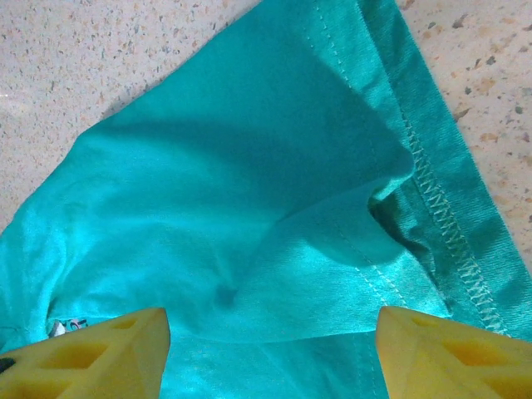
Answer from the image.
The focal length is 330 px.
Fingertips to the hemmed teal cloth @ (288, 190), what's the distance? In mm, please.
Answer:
That's about 53 millimetres.
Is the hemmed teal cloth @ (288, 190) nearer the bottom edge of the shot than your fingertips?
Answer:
No.
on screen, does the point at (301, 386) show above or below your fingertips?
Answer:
The point at (301, 386) appears below the fingertips in the picture.
